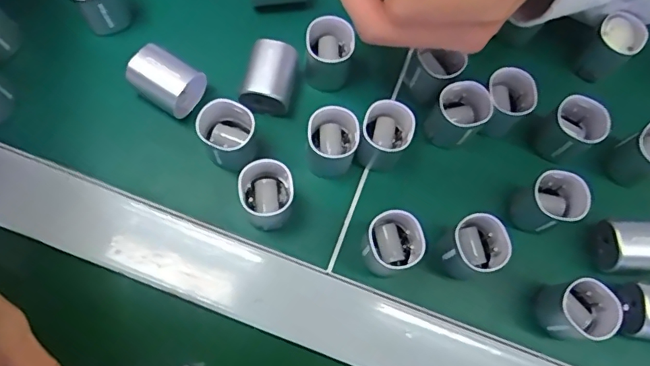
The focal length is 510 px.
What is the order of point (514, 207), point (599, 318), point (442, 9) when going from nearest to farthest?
point (442, 9)
point (599, 318)
point (514, 207)

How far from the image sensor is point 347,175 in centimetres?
30.4

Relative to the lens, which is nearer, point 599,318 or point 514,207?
point 599,318

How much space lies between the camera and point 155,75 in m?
0.287

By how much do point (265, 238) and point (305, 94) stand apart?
0.095 metres

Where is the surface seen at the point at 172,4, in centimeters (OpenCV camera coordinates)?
(-10.0, -11.8, 33.6)

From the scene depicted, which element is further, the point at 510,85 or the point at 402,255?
the point at 510,85

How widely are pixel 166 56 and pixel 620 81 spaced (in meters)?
0.290

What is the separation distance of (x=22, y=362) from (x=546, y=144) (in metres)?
0.295

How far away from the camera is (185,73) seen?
0.942ft

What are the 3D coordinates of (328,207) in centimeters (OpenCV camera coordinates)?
(0.2, 1.4, 29.7)

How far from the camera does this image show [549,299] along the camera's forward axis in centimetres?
28.9

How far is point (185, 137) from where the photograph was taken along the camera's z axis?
1.029ft

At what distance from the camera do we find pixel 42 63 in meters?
0.316

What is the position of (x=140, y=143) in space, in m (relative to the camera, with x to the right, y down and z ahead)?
(-0.113, -0.024, 0.312)

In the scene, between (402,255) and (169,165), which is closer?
(402,255)

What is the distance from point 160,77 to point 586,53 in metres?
0.269

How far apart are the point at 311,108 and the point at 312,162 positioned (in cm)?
3.5

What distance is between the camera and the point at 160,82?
0.287m

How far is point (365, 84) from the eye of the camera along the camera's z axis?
12.76 inches

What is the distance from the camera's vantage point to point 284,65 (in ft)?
0.985

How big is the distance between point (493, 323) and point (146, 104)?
0.245 m

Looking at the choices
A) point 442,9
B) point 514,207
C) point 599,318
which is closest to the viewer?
point 442,9
